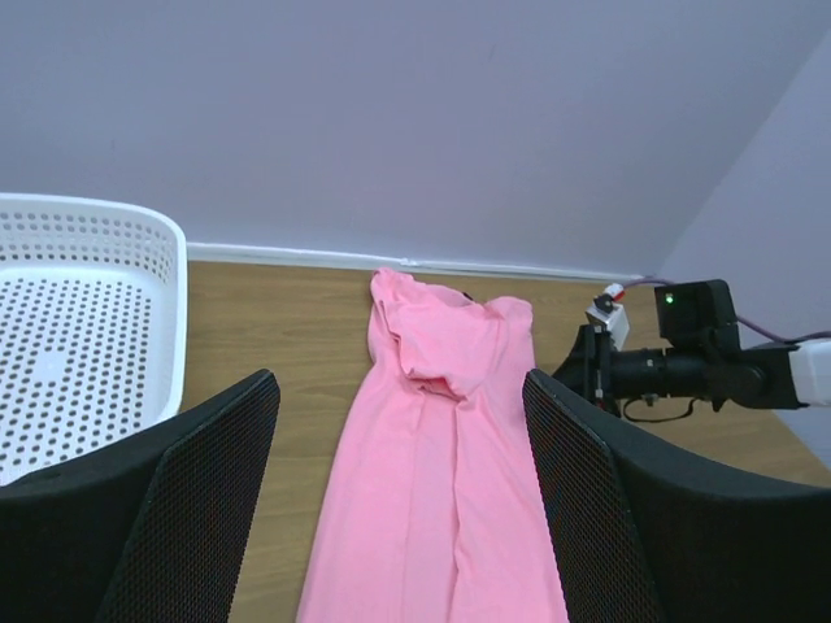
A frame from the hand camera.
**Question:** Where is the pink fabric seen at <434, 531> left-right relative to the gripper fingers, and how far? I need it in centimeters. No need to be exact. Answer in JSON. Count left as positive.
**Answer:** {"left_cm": -2}

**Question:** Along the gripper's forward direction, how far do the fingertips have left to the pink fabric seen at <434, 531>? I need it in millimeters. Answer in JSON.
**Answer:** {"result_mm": 65}

